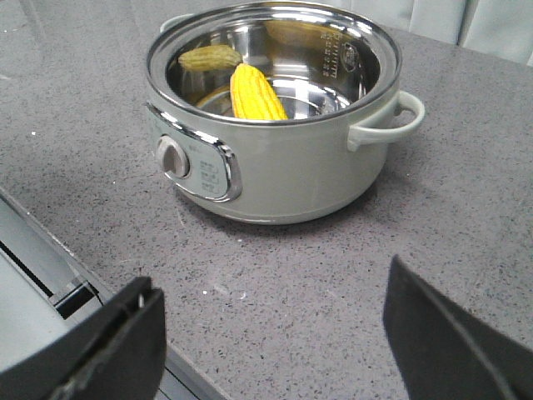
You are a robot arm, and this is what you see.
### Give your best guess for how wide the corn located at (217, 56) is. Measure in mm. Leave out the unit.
24

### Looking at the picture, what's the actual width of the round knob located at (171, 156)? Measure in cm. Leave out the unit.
3.6

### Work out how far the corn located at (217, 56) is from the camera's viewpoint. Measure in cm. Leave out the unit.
45.5

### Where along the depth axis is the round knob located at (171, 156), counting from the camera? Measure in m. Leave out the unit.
0.354

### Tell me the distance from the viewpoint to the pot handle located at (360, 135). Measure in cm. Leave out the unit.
32.2

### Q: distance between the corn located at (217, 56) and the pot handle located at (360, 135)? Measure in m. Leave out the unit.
0.211

